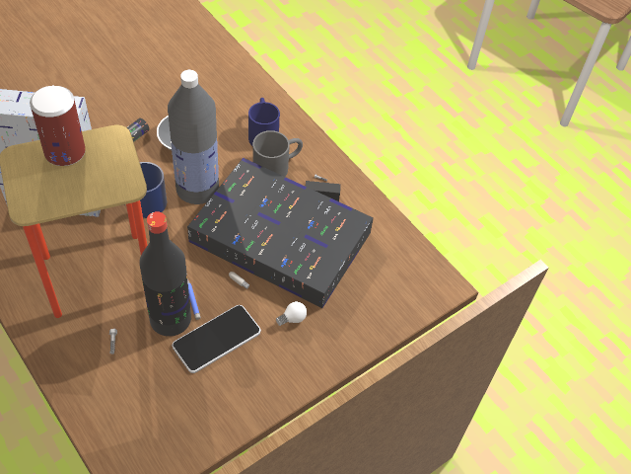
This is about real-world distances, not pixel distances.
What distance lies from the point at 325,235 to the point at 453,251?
3.103 ft

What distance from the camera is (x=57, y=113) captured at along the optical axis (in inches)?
50.93

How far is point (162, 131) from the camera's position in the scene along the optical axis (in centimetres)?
181.8

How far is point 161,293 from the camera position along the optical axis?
1439mm

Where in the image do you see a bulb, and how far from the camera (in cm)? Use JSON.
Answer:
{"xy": [293, 314], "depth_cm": 156.1}

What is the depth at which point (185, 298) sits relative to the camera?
149.5 cm

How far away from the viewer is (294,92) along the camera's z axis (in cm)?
285.3

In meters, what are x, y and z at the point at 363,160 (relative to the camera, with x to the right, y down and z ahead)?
(0.150, -0.240, 2.696)

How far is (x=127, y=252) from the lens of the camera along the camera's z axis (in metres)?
1.658

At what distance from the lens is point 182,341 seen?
1.543 meters

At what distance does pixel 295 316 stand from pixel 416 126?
1.383 meters

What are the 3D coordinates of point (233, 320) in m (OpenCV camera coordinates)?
(-0.151, 0.153, 1.574)

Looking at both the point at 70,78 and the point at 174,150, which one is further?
the point at 70,78

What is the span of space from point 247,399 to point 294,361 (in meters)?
0.110

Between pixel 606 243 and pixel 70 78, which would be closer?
pixel 70 78

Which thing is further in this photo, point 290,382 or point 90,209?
point 290,382

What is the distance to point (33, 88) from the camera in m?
1.898

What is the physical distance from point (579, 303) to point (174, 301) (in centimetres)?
138.4

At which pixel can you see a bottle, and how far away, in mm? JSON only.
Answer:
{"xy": [193, 140], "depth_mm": 1584}
